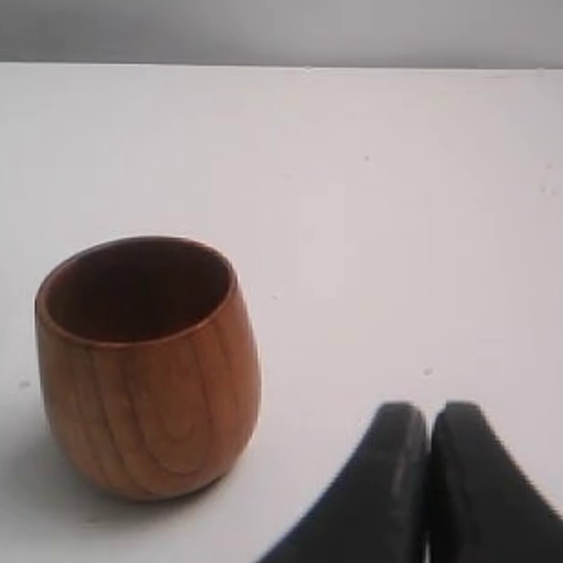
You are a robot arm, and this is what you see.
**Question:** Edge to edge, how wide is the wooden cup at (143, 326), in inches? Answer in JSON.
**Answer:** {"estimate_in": 2.9}

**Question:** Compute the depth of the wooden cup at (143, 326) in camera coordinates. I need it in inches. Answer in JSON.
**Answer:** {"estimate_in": 14.1}

